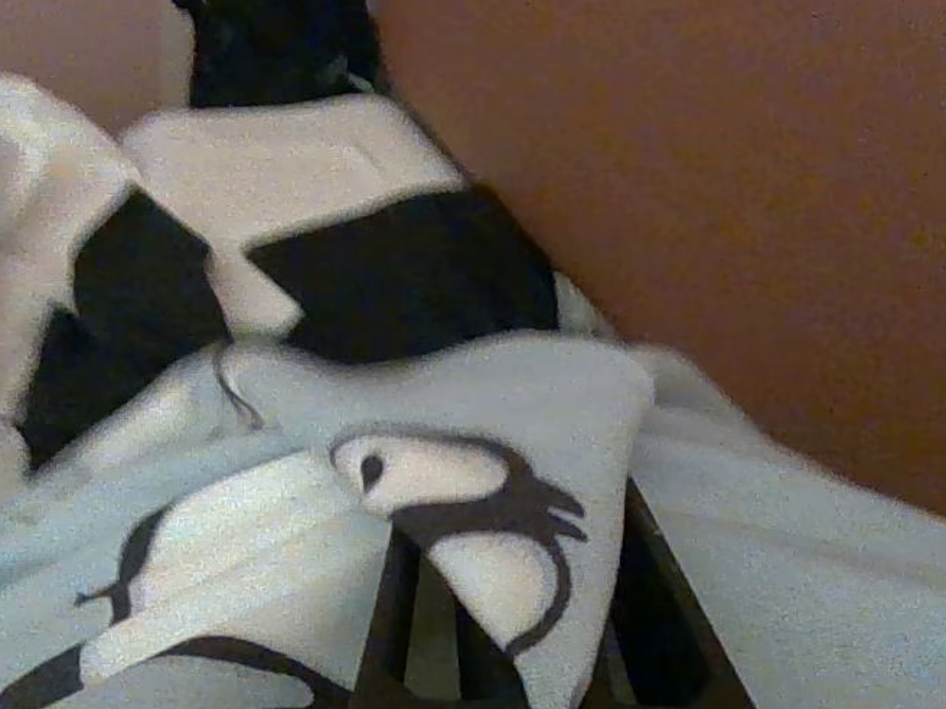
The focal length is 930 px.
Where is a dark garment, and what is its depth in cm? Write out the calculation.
Position in the image: (420, 275)
Endpoints: (295, 300), (541, 251)
Span in the image = sqrt((541 - 295)^2 + (300 - 251)^2) = 251 px
Physical span ≈ 21.9 cm
Depth = focal length * physical span / span in the image = 930 * 21.9 / 251 = 81.1 cm
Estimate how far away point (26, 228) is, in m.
0.896
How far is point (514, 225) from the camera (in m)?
0.831
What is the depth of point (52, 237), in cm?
89.7
